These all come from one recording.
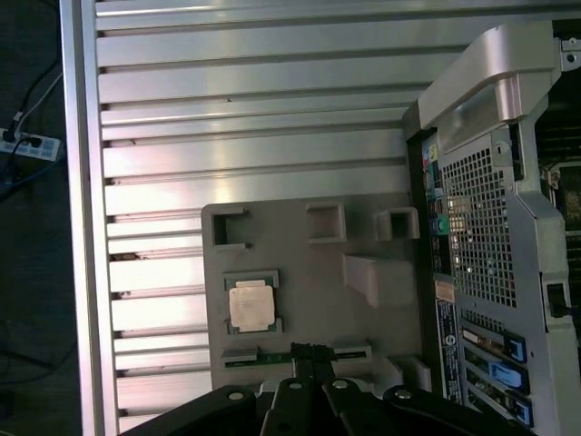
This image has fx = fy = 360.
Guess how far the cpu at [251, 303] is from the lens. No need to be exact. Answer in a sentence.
Along the camera's viewing axis, the cpu at [251, 303] is 349 mm out.
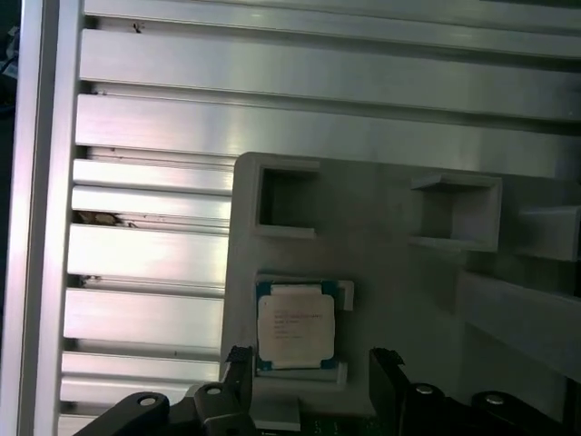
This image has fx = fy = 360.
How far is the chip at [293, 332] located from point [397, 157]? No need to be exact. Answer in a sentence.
Measured in 3D, the distance from the chip at [293, 332] to point [397, 157] is 122 mm.
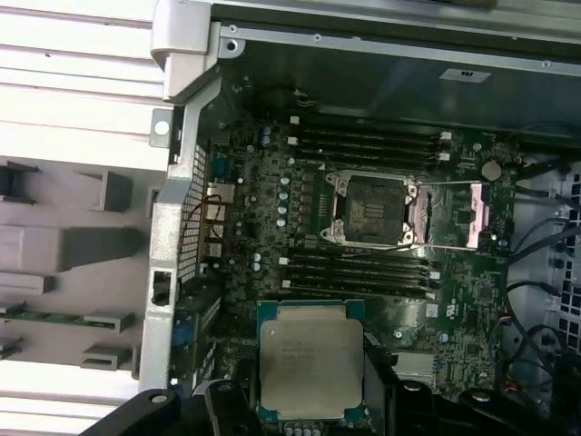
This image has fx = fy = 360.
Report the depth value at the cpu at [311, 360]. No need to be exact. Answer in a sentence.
Along the camera's viewing axis, the cpu at [311, 360] is 144 mm out.
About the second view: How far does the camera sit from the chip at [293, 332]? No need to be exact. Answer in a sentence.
Along the camera's viewing axis, the chip at [293, 332] is 202 mm out.
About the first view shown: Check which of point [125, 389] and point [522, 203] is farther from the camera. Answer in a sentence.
Out of point [125, 389] and point [522, 203], the one further from the camera is point [125, 389].
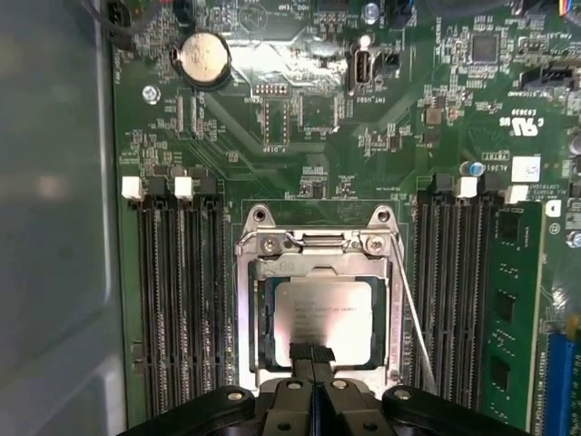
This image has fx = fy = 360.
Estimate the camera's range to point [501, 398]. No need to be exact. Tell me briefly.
The scene depth at point [501, 398] is 157 mm.
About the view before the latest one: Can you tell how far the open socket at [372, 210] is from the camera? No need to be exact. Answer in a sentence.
The camera is separated from the open socket at [372, 210] by 361 mm.
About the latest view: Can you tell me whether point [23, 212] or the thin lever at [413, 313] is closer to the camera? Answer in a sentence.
Comparing how far point [23, 212] and the thin lever at [413, 313] are from the camera, the nearer is point [23, 212].
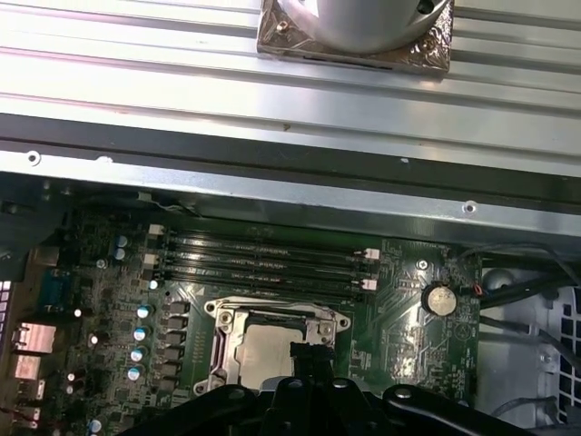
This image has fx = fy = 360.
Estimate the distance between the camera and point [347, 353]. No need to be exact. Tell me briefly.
The scene depth at point [347, 353] is 254 mm.
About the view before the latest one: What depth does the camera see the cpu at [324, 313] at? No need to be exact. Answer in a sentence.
The picture puts the cpu at [324, 313] at a depth of 161 mm.
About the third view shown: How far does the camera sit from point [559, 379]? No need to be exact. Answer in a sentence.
The distance from the camera to point [559, 379] comes out to 317 mm.
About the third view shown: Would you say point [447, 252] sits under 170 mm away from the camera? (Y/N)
N.
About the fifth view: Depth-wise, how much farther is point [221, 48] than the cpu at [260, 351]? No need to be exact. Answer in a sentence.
From the camera, point [221, 48] is more distant than the cpu at [260, 351] by 61 mm.
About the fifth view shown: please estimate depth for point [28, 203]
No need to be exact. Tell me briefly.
Point [28, 203] has a depth from the camera of 190 mm.
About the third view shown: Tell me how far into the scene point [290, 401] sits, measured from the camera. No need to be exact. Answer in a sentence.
The distance from the camera to point [290, 401] comes out to 144 mm.
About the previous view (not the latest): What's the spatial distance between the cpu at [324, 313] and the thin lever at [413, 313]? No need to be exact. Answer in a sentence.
The cpu at [324, 313] and the thin lever at [413, 313] sit about 44 mm from each other.
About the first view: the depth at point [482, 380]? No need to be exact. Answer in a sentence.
From where the picture was taken, point [482, 380] is about 313 mm away.
